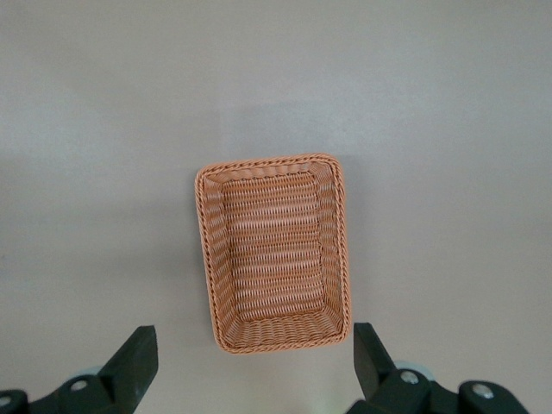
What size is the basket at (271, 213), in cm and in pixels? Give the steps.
Physical span ≈ 33.9 cm
Edge pixels: (266, 159), (286, 348)
Span in pixels = √((286 - 266)² + (348 - 159)²) = 190 px
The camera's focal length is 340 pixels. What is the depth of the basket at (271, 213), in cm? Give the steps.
Distance from the camera = focal length · physical span / span in pixels = 340 · 33.9 / 190 = 60.7 cm
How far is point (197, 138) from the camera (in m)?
0.598
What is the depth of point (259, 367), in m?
0.666
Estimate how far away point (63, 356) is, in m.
0.655
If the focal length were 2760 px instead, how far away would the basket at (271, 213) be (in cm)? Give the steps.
Distance from the camera = focal length · physical span / span in pixels = 2760 · 33.9 / 190 = 492.4 cm
